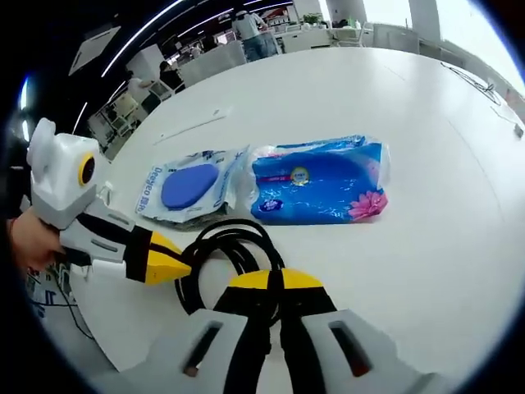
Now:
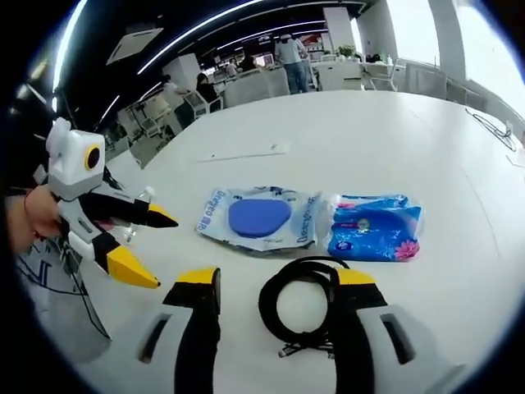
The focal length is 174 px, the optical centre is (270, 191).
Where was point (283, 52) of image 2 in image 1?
[240, 28]
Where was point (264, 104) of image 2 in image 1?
[218, 77]
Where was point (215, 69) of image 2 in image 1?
[178, 55]
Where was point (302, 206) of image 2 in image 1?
[228, 165]
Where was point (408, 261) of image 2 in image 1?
[371, 221]
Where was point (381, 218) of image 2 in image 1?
[325, 164]
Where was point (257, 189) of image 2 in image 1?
[189, 157]
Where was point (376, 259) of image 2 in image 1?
[322, 221]
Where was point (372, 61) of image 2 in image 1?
[339, 27]
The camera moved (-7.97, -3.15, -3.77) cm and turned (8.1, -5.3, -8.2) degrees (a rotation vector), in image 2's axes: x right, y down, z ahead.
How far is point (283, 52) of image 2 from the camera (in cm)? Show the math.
Match in image 1: (240, 28)
Lens distortion: too large to triangulate
Depth by eye ≈ 185.4 cm
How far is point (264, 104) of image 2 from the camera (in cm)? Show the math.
Match in image 1: (218, 77)
Lens distortion: too large to triangulate
Depth by eye ≈ 81.4 cm
